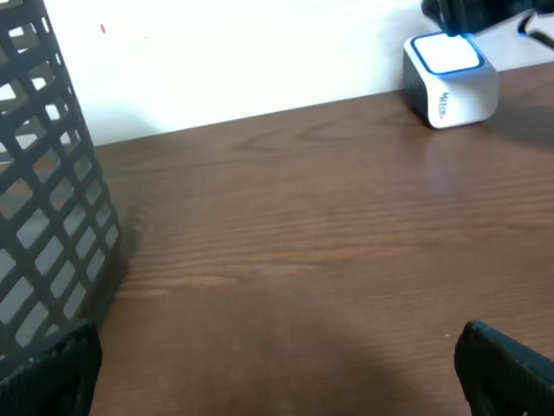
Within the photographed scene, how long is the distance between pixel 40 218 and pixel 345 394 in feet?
0.720

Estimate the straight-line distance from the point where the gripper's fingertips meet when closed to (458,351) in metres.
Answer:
0.048

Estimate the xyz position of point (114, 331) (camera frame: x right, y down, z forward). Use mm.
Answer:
(-132, 100, 302)

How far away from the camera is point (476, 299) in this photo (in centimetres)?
27.4

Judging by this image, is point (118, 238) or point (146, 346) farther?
point (118, 238)

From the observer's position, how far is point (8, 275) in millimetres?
201

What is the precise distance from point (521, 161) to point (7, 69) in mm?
455

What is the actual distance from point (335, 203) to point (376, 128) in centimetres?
17.0

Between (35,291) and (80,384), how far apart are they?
0.532ft

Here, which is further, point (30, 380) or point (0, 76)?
point (0, 76)

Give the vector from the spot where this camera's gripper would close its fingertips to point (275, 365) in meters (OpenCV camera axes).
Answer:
(0.000, 0.074, 0.162)

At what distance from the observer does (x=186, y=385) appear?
10.04 inches

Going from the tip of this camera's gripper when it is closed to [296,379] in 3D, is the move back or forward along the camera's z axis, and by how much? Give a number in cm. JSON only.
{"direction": "forward", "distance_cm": 15.1}

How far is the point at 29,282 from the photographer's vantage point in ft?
0.710

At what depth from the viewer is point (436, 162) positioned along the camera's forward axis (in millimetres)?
421

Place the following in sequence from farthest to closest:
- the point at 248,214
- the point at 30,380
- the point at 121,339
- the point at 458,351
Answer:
the point at 248,214, the point at 121,339, the point at 458,351, the point at 30,380

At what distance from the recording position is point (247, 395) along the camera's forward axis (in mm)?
243

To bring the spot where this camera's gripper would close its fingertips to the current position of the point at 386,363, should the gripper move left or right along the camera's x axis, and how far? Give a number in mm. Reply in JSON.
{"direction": "right", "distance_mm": 73}

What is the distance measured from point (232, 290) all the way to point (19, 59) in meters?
0.218

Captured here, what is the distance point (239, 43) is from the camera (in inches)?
21.04

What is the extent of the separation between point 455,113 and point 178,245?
1.185 feet

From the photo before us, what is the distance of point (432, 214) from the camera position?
1.162 ft

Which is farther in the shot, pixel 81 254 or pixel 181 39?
pixel 181 39

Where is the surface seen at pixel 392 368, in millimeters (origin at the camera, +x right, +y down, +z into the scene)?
(76, 104, 243)

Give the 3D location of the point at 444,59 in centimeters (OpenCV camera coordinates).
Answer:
(20.5, -18.1, 45.6)

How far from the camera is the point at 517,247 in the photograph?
30.7 cm

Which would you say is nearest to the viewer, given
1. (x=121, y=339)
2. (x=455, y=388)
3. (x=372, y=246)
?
(x=455, y=388)
